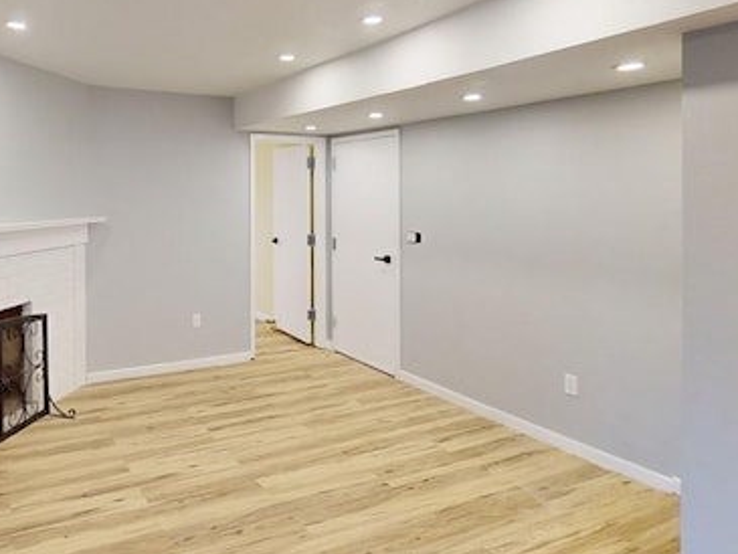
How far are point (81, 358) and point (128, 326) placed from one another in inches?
18.8

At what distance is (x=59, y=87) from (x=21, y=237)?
46.8 inches

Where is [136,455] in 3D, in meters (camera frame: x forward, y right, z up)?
(3.68, -1.33, -1.02)

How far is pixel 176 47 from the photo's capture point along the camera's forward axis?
3780 mm

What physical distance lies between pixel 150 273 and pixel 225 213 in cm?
85

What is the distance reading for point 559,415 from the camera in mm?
4106

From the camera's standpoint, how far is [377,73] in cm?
379

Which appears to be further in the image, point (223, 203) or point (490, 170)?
point (223, 203)

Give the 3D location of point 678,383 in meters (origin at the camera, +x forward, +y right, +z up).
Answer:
(3.46, 1.49, -0.52)

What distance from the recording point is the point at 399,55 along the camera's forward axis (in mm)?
3592

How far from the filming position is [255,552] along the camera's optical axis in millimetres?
2702

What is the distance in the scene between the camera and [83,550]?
2.63 metres

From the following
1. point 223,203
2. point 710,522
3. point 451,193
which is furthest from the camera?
point 223,203

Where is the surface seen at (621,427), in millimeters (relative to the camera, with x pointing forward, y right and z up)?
(3739, 1330, -808)

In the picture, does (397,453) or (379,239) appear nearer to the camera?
(397,453)

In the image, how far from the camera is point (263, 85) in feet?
16.5

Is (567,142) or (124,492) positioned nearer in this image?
(124,492)

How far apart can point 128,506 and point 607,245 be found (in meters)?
2.80

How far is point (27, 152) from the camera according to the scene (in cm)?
421

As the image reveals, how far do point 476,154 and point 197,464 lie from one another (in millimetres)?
2680

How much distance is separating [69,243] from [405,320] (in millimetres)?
2648

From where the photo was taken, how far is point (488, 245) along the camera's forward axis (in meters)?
4.57

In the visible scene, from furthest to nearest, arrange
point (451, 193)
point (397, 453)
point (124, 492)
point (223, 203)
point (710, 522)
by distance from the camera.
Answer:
point (223, 203), point (451, 193), point (397, 453), point (124, 492), point (710, 522)
